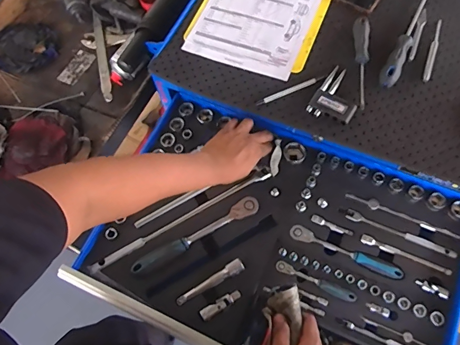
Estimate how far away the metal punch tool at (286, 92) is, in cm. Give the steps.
Edge pixels: (256, 104), (326, 75)
Actual size parallel to the image plane ≈ 13.6 cm
Size in pixels = √((326 - 256)² + (104 - 75)²) = 76 px
Focal length ≈ 380 px
Depth = focal length × actual size / size in pixels = 380 × 13.6 / 76 = 68.0 cm
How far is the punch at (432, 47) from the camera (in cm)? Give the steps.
Edge pixels: (440, 19), (425, 82)
Actual size parallel to the image plane ≈ 11.7 cm
Size in pixels = √((440 - 425)² + (82 - 19)²) = 65 px
Depth = focal length × actual size / size in pixels = 380 × 11.7 / 65 = 68.4 cm
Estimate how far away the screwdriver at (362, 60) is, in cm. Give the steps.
Edge pixels: (361, 16), (361, 110)
Actual size parallel to the image plane ≈ 16.6 cm
Size in pixels = 110 - 16 = 94 px
Depth = focal length × actual size / size in pixels = 380 × 16.6 / 94 = 67.1 cm
